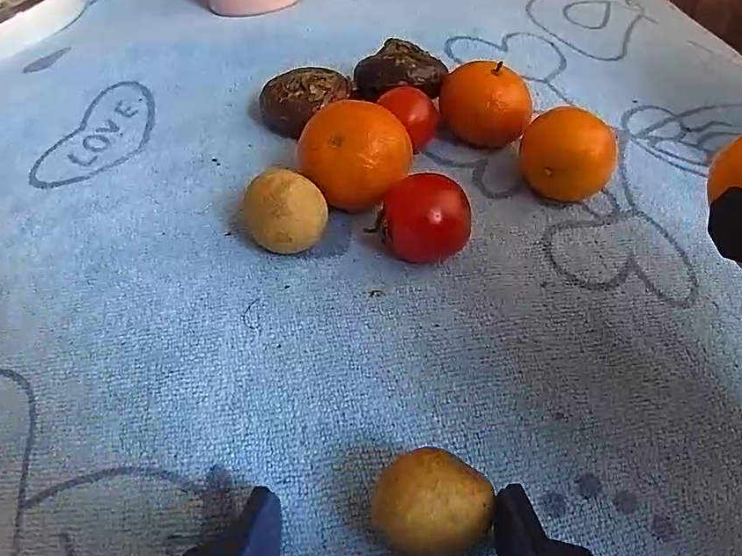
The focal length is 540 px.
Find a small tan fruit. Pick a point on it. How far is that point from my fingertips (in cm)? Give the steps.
Where the fingertips would meet: pixel (385, 500), depth ≈ 13.1 cm
Small tan fruit: pixel (430, 503), depth ≈ 11.0 cm
Ahead = object depth − fingertip depth = 11.0 − 13.1 = -2.1 cm
Right of the fingertips ≈ 0.9 cm
Down from the fingertips ≈ -0.5 cm
Distance = √(ahead² + right² + down²) = √((-2.1)² + 0.9² + (-0.5)²) = 2.3 cm
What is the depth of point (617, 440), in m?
0.141
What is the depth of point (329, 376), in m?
0.147
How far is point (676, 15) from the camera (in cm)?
36.5
